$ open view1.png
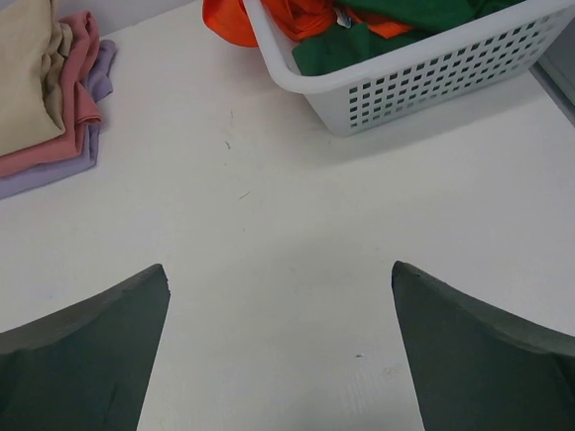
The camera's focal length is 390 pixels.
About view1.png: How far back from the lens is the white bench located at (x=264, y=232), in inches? 13.2 inches
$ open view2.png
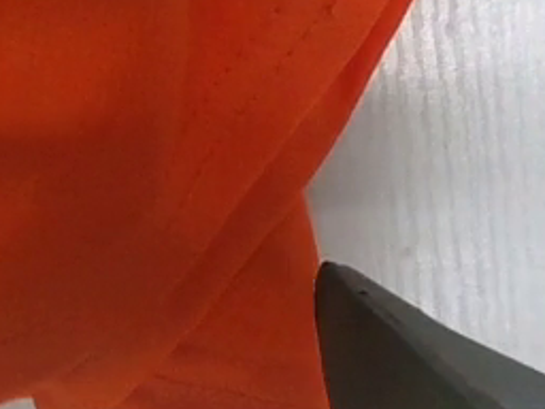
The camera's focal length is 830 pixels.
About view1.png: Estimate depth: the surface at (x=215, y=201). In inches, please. 14.4 inches
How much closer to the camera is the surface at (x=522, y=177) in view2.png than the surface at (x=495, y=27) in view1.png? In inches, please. 3.3 inches
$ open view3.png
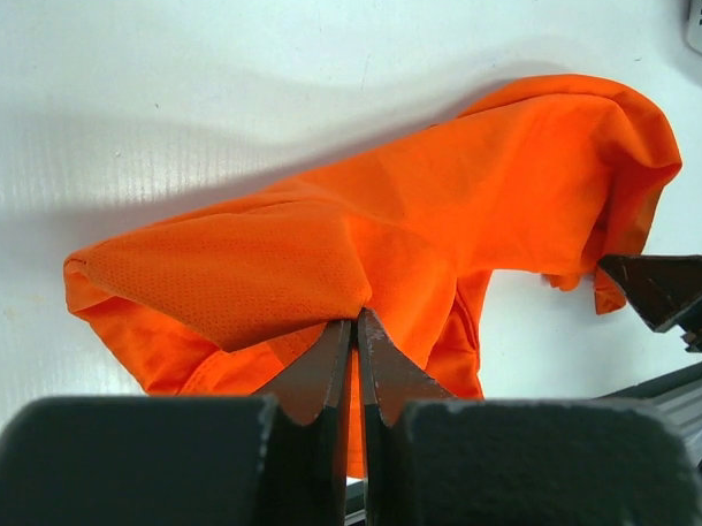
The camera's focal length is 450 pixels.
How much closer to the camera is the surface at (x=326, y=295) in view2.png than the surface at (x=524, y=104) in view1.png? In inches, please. 8.0 inches
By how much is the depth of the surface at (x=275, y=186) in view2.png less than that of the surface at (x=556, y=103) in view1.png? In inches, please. 8.2 inches
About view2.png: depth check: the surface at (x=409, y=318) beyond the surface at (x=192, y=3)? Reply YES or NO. NO
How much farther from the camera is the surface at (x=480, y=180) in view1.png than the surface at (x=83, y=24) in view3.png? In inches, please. 4.6 inches
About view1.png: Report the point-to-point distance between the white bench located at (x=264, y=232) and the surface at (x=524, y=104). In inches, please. 10.4 inches
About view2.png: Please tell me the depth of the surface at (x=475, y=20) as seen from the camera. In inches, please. 6.4 inches
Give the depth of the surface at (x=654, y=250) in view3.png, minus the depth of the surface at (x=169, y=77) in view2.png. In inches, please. 12.8 inches
